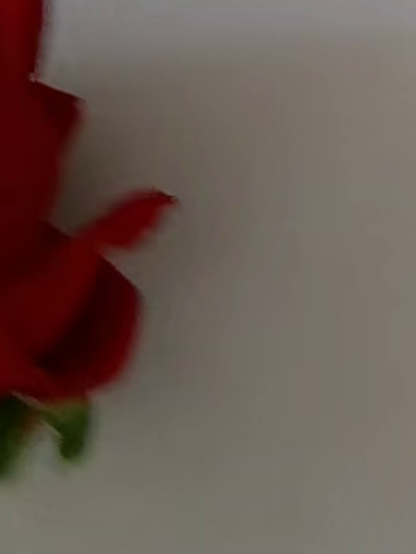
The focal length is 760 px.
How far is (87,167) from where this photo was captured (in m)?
0.151

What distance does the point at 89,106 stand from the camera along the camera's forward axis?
150mm

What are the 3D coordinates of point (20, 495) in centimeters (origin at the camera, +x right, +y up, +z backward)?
(-3.9, -4.5, -15.4)

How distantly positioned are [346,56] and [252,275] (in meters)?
0.046

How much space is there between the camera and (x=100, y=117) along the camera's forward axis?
15.0 cm

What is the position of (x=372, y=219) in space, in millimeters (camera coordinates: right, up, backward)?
(33, 11, -149)

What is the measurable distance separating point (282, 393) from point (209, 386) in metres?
0.015

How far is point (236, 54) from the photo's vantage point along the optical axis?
0.149 m

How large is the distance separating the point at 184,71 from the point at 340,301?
0.178ft

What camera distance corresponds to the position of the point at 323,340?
0.150 metres

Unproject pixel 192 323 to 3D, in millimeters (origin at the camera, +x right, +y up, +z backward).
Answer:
(-3, -9, -151)

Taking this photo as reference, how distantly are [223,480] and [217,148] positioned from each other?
0.067 metres

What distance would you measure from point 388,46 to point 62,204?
7.1 cm

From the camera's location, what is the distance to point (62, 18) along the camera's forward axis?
0.491 ft

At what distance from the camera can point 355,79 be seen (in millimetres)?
148

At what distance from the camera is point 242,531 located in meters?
0.152

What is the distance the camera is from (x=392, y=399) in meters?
0.150

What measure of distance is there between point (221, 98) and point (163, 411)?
6.3 cm
